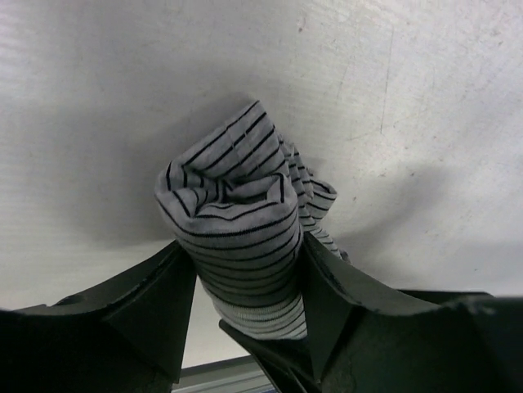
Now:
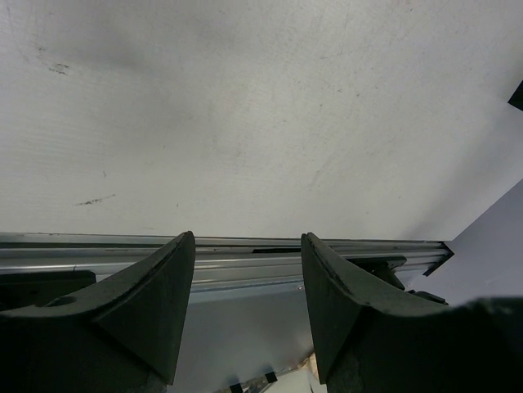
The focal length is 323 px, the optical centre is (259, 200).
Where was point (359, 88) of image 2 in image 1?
[414, 166]
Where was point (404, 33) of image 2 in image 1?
[487, 80]
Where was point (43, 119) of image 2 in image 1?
out of view
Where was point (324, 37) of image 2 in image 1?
[350, 110]
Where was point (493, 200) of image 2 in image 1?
out of view
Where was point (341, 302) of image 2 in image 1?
on the gripper
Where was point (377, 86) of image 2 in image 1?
[441, 158]
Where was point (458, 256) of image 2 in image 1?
out of view
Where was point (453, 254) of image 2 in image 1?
out of view
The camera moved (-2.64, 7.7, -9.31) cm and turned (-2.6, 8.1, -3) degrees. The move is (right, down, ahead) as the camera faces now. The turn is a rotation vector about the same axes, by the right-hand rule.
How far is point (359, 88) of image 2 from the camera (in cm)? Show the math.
Match in image 1: (414, 166)
Lens distortion: small
With the camera's turn undone = (414, 166) rotated by (2.6, -8.1, 3) degrees = (364, 160)
Shift in y = 160 - 88 = 72 px
Pixels from centre = 160 - 200 = -40 px
Depth = (focal length · move down - pixels from centre · move ahead) / shift = (323 · 7.7 - (-40) · (-9.31)) / 72 = (2487.1 - 372.4) / 72 = 2114.7 / 72 = 29.4 cm
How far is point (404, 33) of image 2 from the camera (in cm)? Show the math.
Match in image 1: (487, 80)
Lens distortion: small
With the camera's turn undone = (487, 80) rotated by (2.6, -8.1, 3) degrees = (433, 84)
Shift in y = 84 - 33 = 51 px
Pixels from centre = 84 - 200 = -116 px
Depth = (focal length · move down - pixels from centre · move ahead) / shift = (323 · 7.7 - (-116) · (-9.31)) / 51 = (2487.1 - 1079.96) / 51 = 1407.14 / 51 = 27.6 cm
